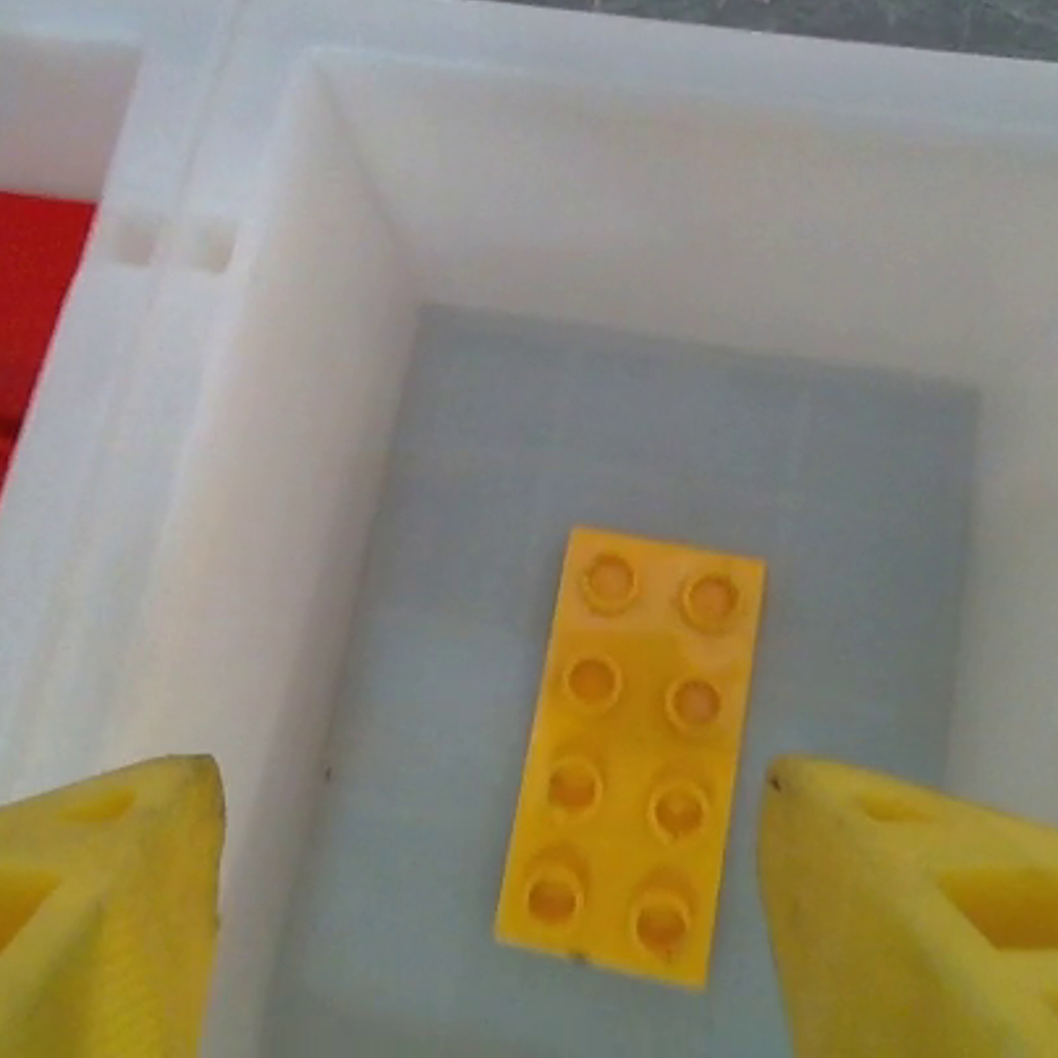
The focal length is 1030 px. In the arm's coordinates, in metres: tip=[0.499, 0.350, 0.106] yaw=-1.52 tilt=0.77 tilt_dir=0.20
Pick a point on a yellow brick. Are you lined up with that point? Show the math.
Yellow brick: at (627, 784)
Spot straight below the gripper: (555, 779)
Gap right in the picture ~ 0.011 m
Gap up in the picture ~ -0.001 m
Picture right, in the arm's axes = (cos(yaw), sin(yaw)) = (cos(-1.52), sin(-1.52)) = (0.051, -0.999)
Picture up, in the arm's axes = (-sin(yaw), cos(yaw)) = (0.999, 0.051)
Move = gap right * picture right + gap up * picture up = 0.011 * (0.051, -0.999) + (-0.001) * (0.999, 0.051) = (0.000, -0.011) m
Target = tip + move = (0.499, 0.350) + (0.000, -0.011) = (0.499, 0.339) m
Distance to move = sqrt(0.000**2 + (-0.011)**2) = 0.011 m
Lined up (within 0.02 m)? 0.011 < 0.02, so yes
